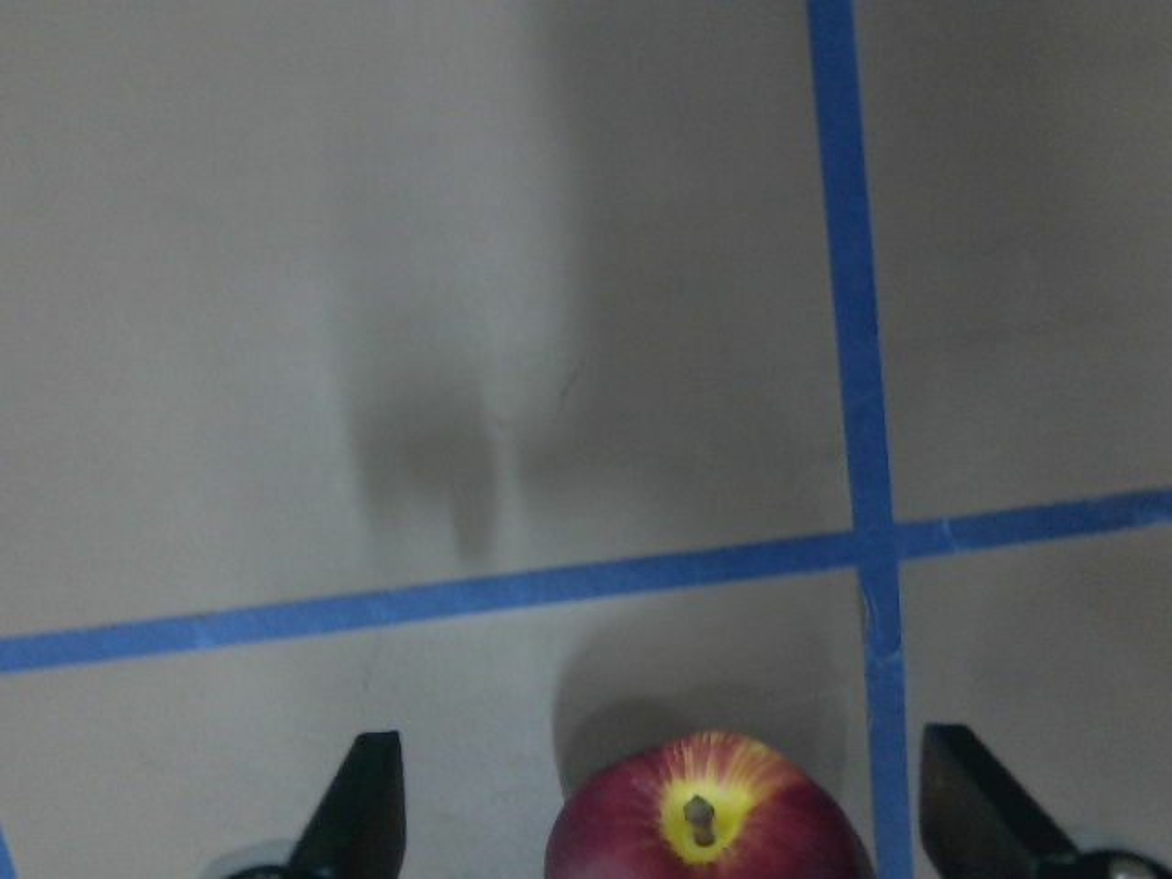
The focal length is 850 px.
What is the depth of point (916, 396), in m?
0.204
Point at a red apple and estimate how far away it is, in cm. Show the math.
Position in the image: (709, 804)
Edges: (566, 804), (835, 804)
Size in the image = 835 - 566 = 269 px
True size ~ 6.1 cm
Depth = focal length * true size / size in the image = 850 * 6.1 / 269 = 19.3 cm
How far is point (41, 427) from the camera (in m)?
0.202
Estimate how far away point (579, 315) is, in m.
0.198
